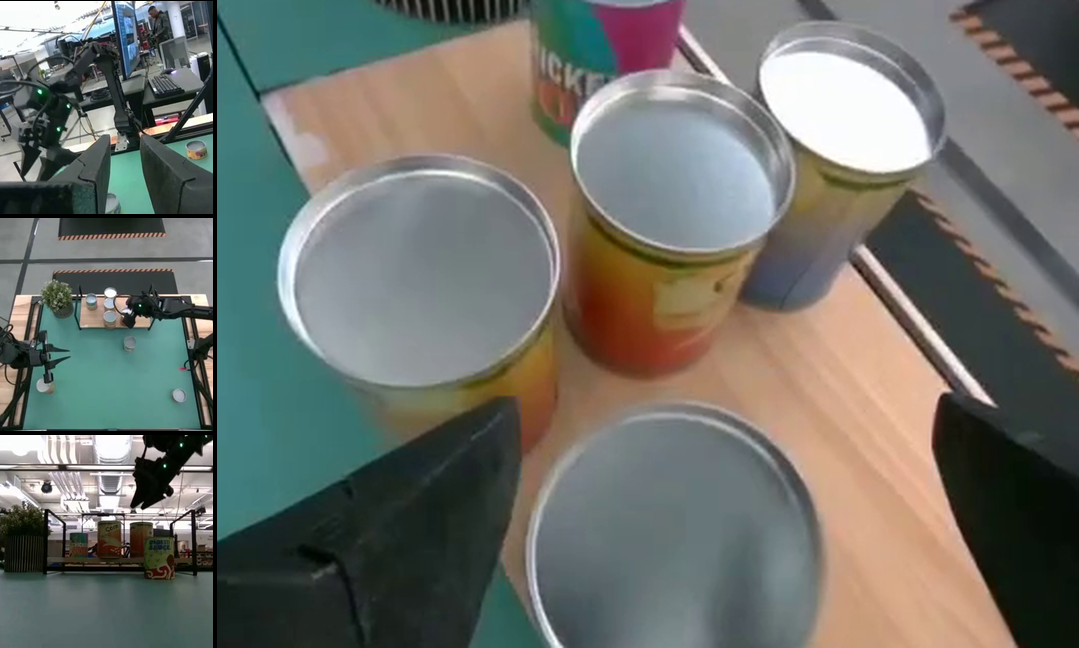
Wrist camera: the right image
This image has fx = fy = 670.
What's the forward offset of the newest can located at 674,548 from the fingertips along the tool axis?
Approx. 2.4 cm
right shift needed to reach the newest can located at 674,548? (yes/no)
No
